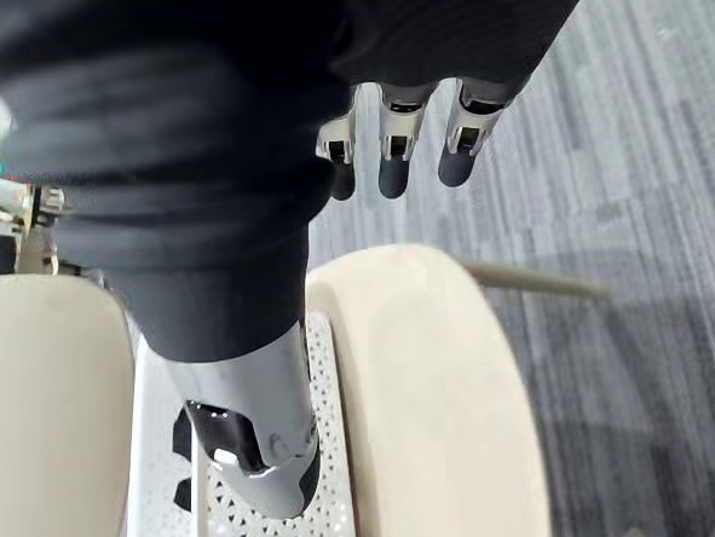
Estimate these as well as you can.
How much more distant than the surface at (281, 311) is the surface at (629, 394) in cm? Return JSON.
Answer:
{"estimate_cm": 47.9}
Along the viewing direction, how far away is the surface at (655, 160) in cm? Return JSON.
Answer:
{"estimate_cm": 55.3}
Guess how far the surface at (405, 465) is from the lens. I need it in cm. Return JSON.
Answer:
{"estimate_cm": 32.0}
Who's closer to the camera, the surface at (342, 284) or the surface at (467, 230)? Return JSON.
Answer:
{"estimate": "surface at (342, 284)"}
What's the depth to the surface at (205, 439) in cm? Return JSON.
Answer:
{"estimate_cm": 6.9}
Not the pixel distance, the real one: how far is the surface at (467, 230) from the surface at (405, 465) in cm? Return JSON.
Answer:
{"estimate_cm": 56.0}
